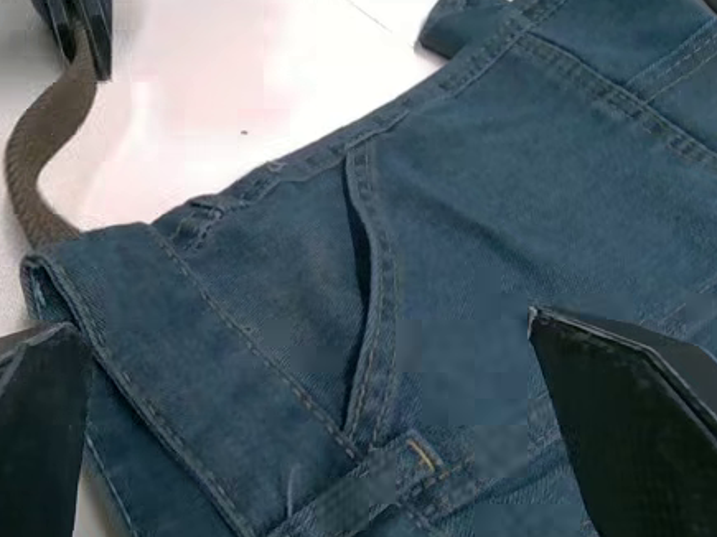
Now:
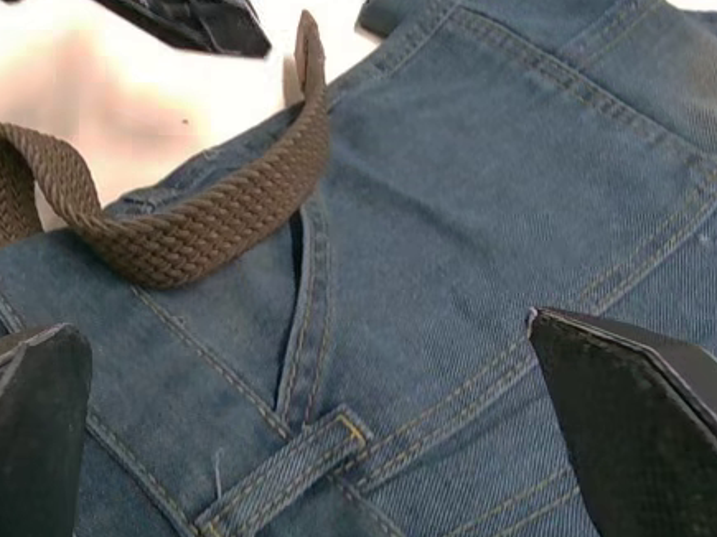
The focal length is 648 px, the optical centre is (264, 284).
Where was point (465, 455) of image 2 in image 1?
[535, 489]
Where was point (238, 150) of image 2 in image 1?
[300, 164]
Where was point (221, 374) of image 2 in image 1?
[289, 388]
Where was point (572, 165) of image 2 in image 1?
[640, 199]
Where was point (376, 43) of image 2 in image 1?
[439, 64]
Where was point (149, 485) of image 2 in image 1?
[217, 496]
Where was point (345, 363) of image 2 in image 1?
[413, 386]
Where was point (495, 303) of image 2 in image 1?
hidden
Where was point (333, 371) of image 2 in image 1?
[402, 394]
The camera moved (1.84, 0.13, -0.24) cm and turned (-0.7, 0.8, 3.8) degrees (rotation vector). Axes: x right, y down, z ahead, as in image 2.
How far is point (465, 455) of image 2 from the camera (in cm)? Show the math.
Same point in image 1: (535, 489)
Lens distortion: small
Corrected for the turn = (535, 489) rotated by (0.7, -0.8, -3.8) degrees = (536, 461)
Parallax in x = 536 - 465 = 71 px
Pixels from centre = 536 - 264 = 272 px
Depth = (focal length * move right - pixels from centre * move ahead) / parallax = (648 * 1.84 - 272 * (-0.24)) / 71 = (1192.32 - (-65.28)) / 71 = 1257.6 / 71 = 17.7 cm
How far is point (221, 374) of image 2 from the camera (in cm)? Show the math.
Same point in image 1: (289, 388)
Lens distortion: small
Corrected for the turn = (289, 388) rotated by (0.7, -0.8, -3.8) degrees = (286, 378)
Parallax in x = 286 - 221 = 65 px
Pixels from centre = 286 - 264 = 22 px
Depth = (focal length * move right - pixels from centre * move ahead) / parallax = (648 * 1.84 - 22 * (-0.24)) / 65 = (1192.32 - (-5.28)) / 65 = 1197.6 / 65 = 18.4 cm
